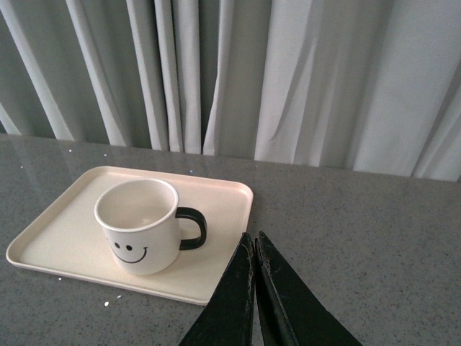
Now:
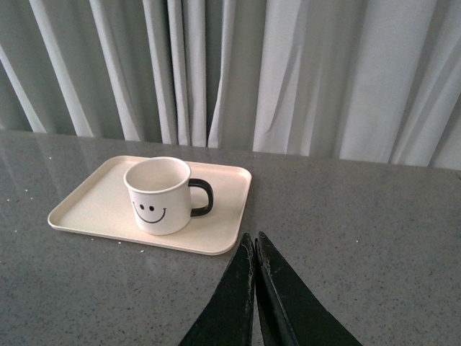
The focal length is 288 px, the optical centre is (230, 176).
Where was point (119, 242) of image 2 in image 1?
[91, 284]
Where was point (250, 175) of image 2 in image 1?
[251, 192]
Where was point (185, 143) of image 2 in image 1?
[177, 150]
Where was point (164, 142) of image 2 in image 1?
[154, 148]
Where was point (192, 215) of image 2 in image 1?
[182, 248]
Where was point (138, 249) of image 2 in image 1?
[115, 293]
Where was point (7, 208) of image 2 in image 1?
out of view
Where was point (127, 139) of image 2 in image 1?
[111, 144]
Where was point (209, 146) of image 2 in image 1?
[205, 153]
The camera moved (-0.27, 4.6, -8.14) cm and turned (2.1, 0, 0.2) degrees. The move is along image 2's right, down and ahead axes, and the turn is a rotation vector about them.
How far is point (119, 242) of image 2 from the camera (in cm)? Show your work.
In image 1: (91, 284)
Lens distortion: small
Corrected for the turn = (91, 284) rotated by (-2.1, 0, -0.2) degrees = (89, 297)
Parallax in y = 297 - 242 = 55 px
Pixels from centre = 297 - 176 = 121 px
Depth = (focal length × move down - pixels from centre × move ahead) / parallax = (288 × 4.6 - 121 × (-8.14)) / 55 = (1324.8 - (-984.94)) / 55 = 2309.74 / 55 = 42.0 cm
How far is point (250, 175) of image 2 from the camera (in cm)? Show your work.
In image 1: (251, 192)
Lens distortion: small
Corrected for the turn = (251, 192) rotated by (-2.1, 0, -0.2) degrees = (251, 203)
Parallax in y = 203 - 175 = 28 px
Pixels from centre = 203 - 176 = 27 px
Depth = (focal length × move down - pixels from centre × move ahead) / parallax = (288 × 4.6 - 27 × (-8.14)) / 28 = (1324.8 - (-219.78)) / 28 = 1544.58 / 28 = 55.2 cm
